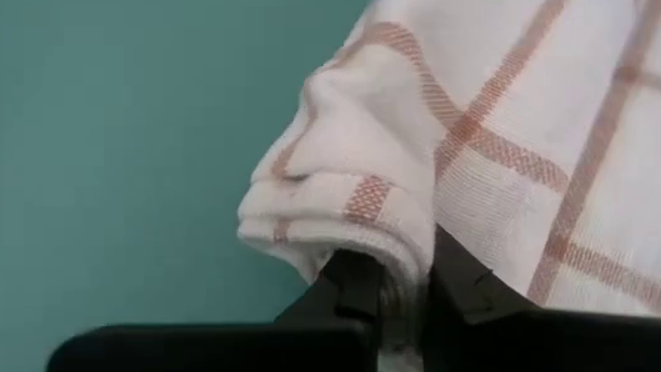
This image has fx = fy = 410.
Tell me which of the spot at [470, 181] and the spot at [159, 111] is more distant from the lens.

It would be the spot at [159, 111].

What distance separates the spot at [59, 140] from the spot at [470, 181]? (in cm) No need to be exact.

Best guess: 14 cm.

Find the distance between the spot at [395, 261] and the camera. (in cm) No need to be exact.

Estimated at 8 cm.

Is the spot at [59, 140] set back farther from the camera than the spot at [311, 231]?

yes

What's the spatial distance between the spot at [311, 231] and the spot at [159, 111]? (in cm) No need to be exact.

Straight line: 9 cm.

